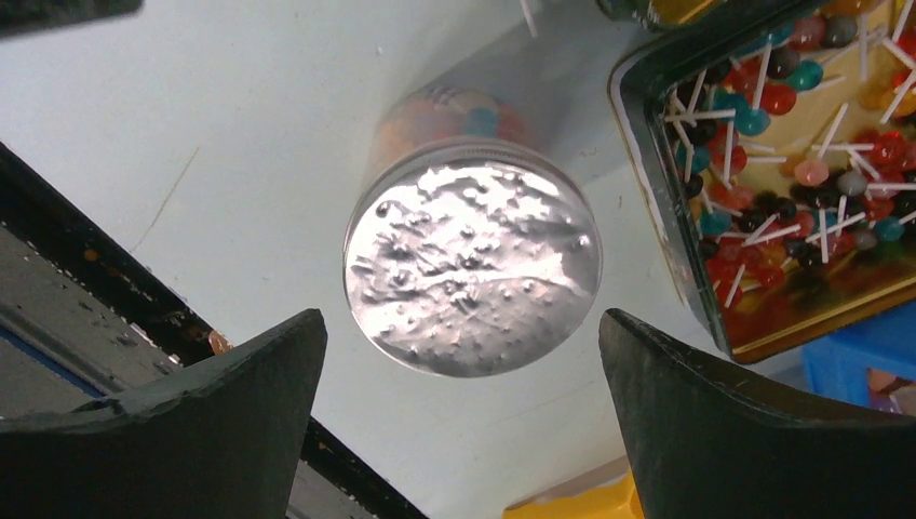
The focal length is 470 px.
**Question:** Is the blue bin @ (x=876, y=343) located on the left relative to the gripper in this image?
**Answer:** No

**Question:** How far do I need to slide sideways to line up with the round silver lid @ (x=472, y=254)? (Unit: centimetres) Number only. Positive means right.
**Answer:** 0.4

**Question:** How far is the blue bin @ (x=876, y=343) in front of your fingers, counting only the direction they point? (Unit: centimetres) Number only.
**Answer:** 3.7

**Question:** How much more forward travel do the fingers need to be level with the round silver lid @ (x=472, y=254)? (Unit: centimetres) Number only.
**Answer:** 1.3

